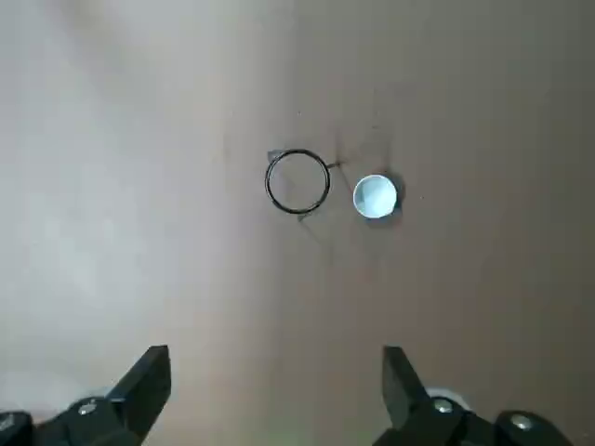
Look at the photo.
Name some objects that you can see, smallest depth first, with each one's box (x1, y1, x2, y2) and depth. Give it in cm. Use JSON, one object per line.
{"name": "white cup", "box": [353, 175, 397, 218], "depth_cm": 56.8}
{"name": "black metal ring stand", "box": [265, 149, 338, 216], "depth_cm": 57.3}

